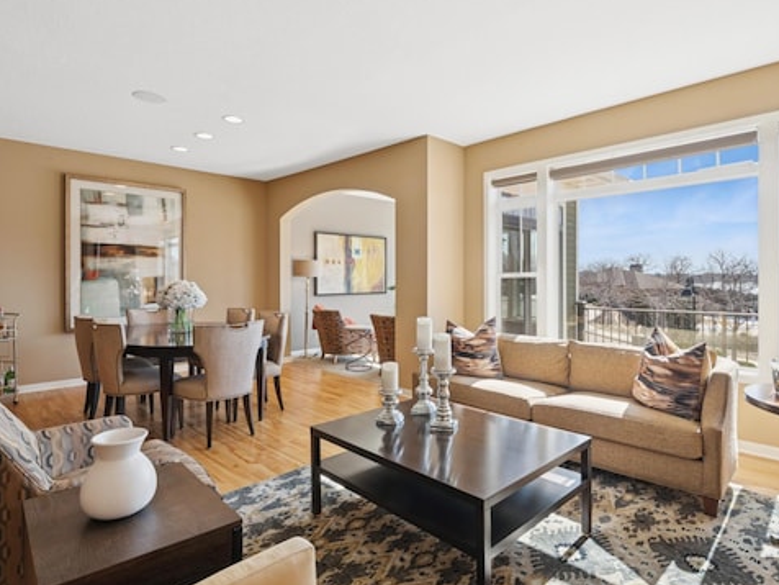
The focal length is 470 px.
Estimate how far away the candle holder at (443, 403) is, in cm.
253.1
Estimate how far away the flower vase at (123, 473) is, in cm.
138.5
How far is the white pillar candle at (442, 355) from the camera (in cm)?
244.1
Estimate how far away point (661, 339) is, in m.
3.17
